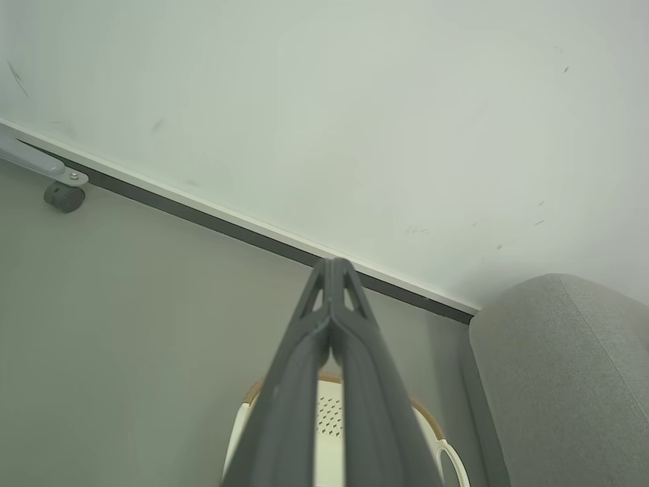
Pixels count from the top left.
Estimate the camera's range to the black caster at pixel (62, 197). Use centimeters.
Around 60.9 cm
Taking depth into account, what's the distance between the black caster at pixel (62, 197) and pixel (639, 414) (centimeters)?
Around 98.7 cm
the depth at the grey floor at pixel (63, 337) (centimeters)?
Around 48.1 cm
What distance is the wall at pixel (301, 102) from the camera at (centimeters)?
Around 58.4 cm
For my depth test, please say which of pixel (90, 421) and pixel (560, 166) is the farther object.
Pixel (560, 166)
How much distance separates the camera from the grey sofa at pixel (571, 379) (centimeters)?
Around 46.9 cm
Less than 20 cm between the lens and pixel (639, 414)?
Nope
